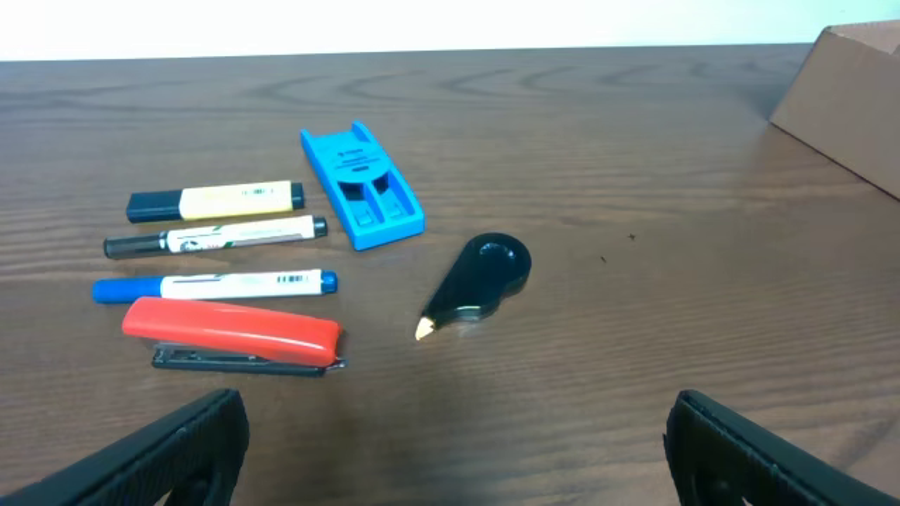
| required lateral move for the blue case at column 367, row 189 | left |
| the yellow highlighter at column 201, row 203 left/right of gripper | left |
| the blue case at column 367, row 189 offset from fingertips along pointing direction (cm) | 25 |
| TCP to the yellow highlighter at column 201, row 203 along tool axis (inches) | 9 |
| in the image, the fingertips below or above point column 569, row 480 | above |
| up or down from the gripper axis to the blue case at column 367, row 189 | down |
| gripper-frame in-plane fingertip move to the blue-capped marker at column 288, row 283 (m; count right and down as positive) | -0.10, 0.07 |
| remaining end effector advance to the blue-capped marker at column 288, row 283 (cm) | 17 |
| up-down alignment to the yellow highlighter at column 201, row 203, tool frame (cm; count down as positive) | 4 |
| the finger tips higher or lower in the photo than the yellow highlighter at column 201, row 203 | lower |
